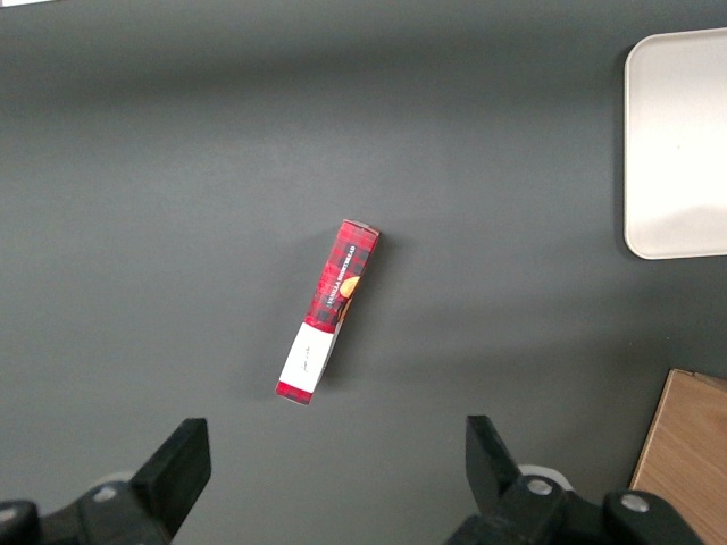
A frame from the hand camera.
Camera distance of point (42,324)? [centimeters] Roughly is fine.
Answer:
Close to 57 centimeters.
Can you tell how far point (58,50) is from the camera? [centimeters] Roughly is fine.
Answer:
Point (58,50) sits about 53 centimeters away.
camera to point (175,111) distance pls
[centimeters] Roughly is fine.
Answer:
It's about 54 centimeters away.
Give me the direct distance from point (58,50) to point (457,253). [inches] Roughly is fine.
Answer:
My estimate is 21 inches.
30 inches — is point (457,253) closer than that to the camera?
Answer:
Yep
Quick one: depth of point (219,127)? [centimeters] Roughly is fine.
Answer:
54 centimeters from the camera.
